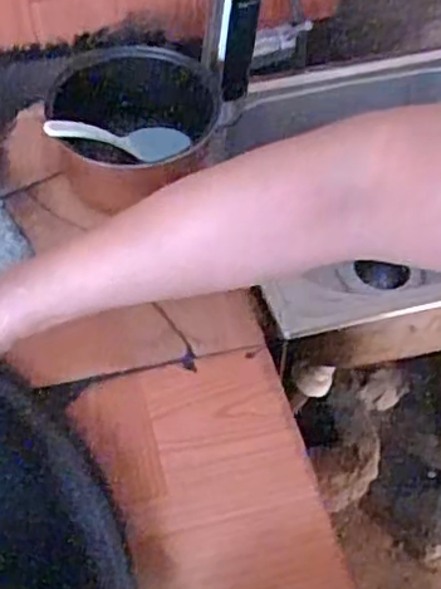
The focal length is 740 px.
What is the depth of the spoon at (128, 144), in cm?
77.4
